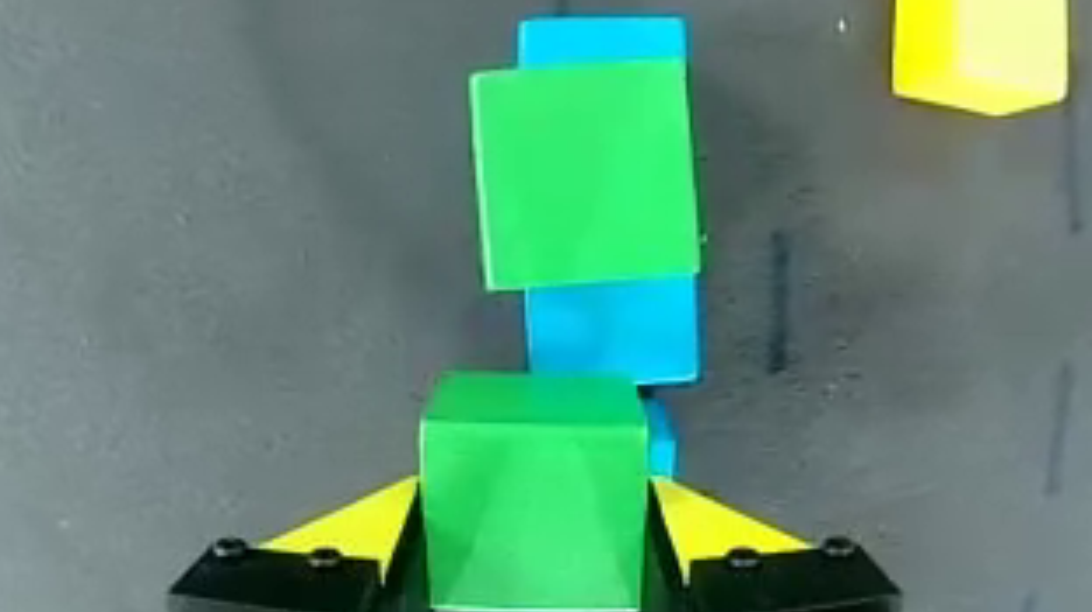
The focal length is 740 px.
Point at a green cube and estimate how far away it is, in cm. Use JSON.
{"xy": [582, 148], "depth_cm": 9.8}
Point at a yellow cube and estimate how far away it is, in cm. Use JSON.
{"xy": [978, 8], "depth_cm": 12.6}
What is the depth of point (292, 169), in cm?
15.8
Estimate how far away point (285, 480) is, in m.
0.159
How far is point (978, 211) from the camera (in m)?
0.157
